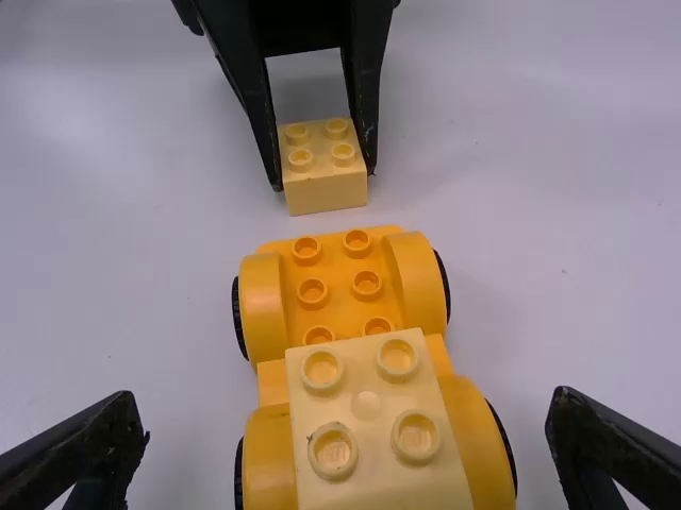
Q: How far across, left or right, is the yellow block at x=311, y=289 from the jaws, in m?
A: left by 0.010 m
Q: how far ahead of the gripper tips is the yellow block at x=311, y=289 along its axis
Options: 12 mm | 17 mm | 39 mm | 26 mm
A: 39 mm
